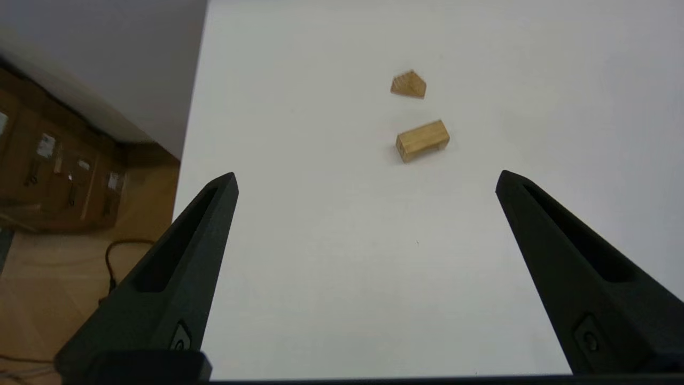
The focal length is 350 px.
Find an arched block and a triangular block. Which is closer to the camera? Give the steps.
Arched block: at (422, 141), depth ≈ 42.9 cm
Triangular block: at (409, 85), depth ≈ 47.3 cm
Comparison: 42.9 < 47.3
Closer: arched block
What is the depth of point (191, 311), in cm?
8.1
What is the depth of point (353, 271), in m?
0.41
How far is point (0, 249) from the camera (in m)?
1.21
